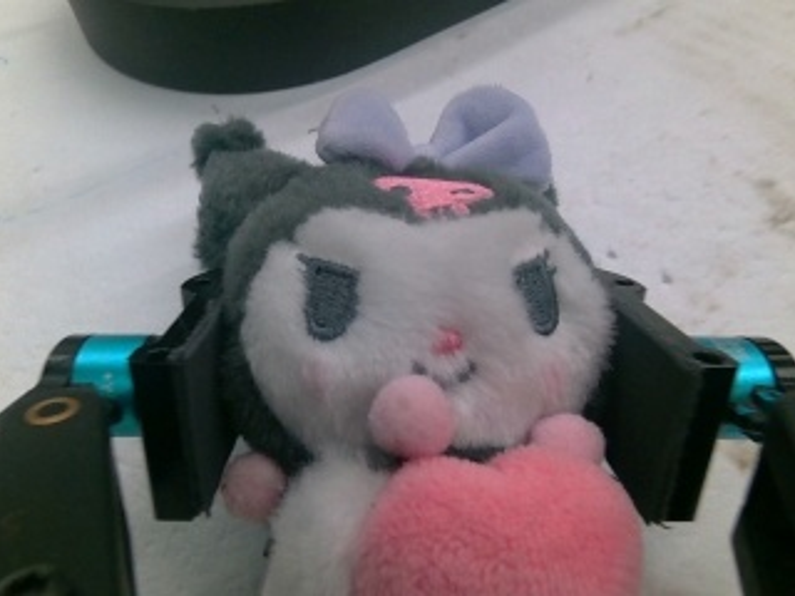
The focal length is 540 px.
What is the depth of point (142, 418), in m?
0.075
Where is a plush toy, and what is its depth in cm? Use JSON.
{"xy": [421, 319], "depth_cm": 7.3}
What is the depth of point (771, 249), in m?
0.139
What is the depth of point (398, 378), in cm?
6.9
